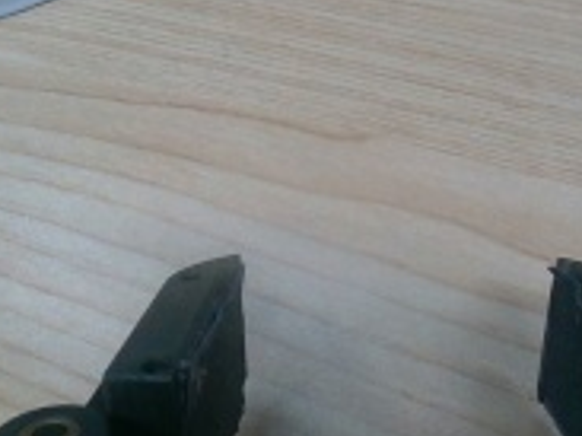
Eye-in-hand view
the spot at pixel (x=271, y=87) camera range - 15.7 cm
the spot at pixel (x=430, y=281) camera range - 12.4 cm
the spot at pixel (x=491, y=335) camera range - 11.6 cm
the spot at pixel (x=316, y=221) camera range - 13.4 cm
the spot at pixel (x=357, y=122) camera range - 14.9 cm
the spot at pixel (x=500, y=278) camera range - 12.3 cm
